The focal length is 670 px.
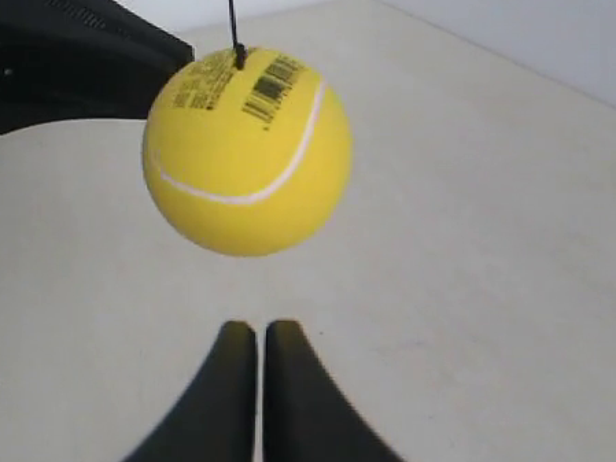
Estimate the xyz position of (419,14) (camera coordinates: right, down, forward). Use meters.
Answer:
(0.143, -0.280, 0.869)

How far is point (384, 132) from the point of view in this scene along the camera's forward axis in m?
0.610

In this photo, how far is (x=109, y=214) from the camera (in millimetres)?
510

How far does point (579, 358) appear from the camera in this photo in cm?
37.4

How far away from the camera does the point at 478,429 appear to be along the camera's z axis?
1.108ft

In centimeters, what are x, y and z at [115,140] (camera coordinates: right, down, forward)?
(-17.9, -8.4, 61.8)

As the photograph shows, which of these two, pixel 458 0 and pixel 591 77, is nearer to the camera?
pixel 591 77

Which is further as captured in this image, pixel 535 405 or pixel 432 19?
pixel 432 19

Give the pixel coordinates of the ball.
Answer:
(247,159)

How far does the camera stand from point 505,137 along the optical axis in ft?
1.939

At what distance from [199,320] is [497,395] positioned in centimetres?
17.0

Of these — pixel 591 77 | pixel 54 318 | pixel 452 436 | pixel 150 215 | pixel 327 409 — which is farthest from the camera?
pixel 591 77

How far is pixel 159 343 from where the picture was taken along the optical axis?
0.391 m

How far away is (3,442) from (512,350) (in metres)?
0.268

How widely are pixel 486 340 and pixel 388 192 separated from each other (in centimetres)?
16.6

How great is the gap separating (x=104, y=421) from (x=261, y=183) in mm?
257

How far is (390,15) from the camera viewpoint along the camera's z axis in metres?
0.908

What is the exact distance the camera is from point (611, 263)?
1.450 ft
